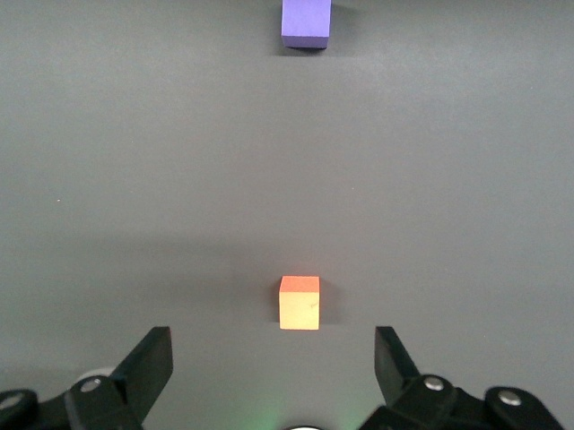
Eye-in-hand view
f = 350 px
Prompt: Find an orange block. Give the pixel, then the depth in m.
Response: [300, 303], 0.53 metres

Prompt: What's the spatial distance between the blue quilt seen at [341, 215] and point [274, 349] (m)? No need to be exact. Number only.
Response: blue quilt not found

